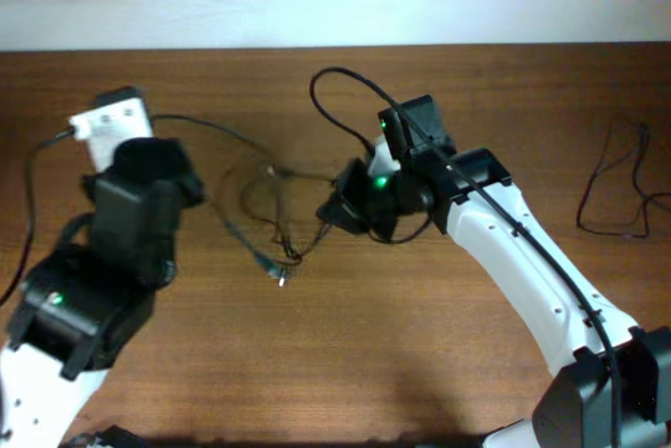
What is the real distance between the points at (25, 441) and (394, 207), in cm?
44.8
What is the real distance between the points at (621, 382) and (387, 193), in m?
0.300
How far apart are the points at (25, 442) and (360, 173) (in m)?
0.472
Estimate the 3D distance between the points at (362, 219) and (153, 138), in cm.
33.5
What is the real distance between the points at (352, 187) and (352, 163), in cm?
3.4
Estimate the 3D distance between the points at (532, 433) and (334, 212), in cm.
32.8
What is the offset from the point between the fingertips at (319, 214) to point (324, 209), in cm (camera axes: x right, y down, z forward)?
0.6, -0.7, -1.2
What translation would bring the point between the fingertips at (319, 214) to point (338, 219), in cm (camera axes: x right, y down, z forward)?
1.9, 0.7, -6.3
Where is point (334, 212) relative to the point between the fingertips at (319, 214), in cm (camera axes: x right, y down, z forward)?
1.4, -0.2, -6.6
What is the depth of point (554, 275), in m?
0.468
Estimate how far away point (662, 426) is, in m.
0.444
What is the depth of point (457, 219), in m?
0.539
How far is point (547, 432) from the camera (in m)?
0.473
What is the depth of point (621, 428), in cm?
44.2
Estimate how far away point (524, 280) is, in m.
0.475
